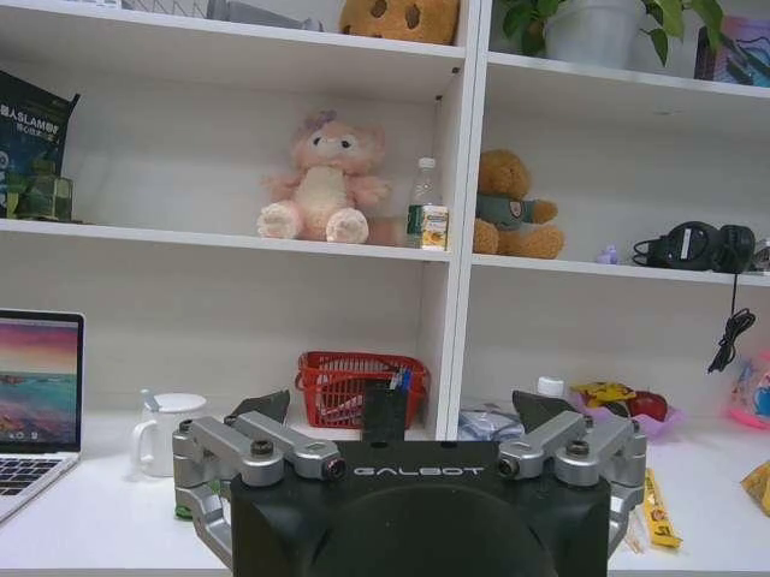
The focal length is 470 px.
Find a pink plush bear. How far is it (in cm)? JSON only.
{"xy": [317, 204], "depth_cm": 87.8}
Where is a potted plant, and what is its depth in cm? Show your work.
Position in the image: (579, 30)
Endpoints: (505, 33), (720, 33)
Size in pixels = 720 - 505 = 215 px
Actual size ≈ 41.1 cm
Depth = focal length * actual size / size in pixels = 470 * 41.1 / 215 = 89.8 cm
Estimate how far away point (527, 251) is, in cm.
88.4
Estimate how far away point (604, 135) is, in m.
1.072
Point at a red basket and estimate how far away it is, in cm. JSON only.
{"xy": [332, 378], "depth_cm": 86.3}
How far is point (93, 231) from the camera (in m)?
0.748
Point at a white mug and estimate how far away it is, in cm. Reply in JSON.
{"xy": [150, 439], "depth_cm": 64.4}
